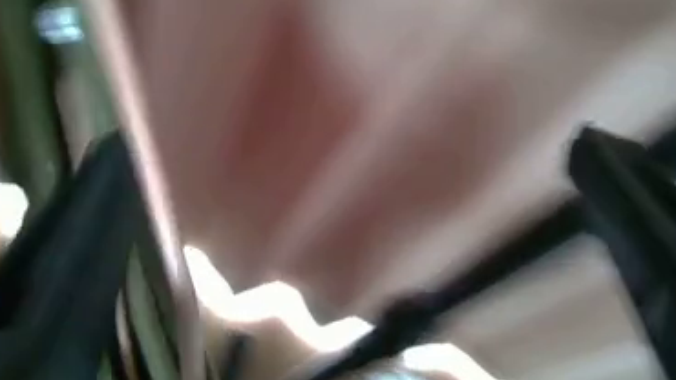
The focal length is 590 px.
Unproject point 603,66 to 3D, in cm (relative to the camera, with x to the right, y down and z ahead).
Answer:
(20.3, -9.4, 45.7)

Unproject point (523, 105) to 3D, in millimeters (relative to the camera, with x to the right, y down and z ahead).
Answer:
(158, -73, 511)

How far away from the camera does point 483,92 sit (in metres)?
0.51

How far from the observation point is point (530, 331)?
1.00 metres

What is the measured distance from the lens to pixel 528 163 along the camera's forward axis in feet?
1.93

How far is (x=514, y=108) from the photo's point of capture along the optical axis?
51.7 cm

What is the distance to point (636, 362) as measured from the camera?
964 millimetres

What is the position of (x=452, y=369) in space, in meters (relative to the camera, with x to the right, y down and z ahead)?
(0.223, 0.352, 1.184)

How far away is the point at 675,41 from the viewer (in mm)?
423

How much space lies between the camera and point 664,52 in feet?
1.43

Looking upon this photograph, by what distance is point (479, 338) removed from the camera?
1089 millimetres

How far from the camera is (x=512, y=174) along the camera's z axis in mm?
608
